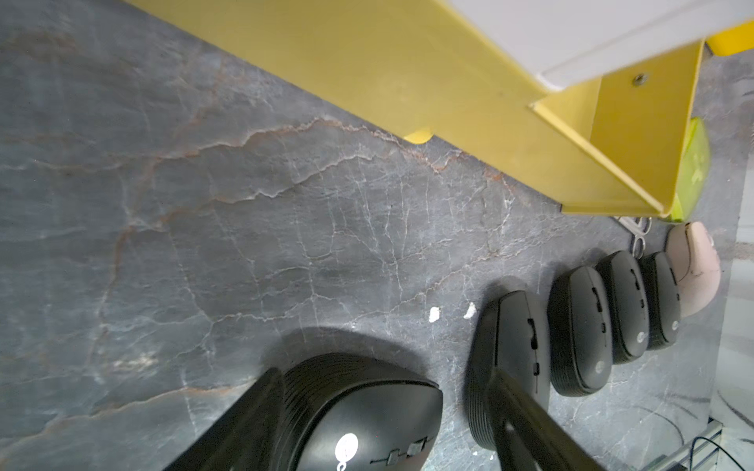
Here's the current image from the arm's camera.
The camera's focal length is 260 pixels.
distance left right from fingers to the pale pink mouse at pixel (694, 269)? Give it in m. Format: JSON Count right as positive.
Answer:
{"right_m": 0.337}
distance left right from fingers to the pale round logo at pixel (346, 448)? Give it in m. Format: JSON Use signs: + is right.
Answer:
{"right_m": -0.014}
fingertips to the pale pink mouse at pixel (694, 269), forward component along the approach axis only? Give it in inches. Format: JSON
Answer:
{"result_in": 6.8}
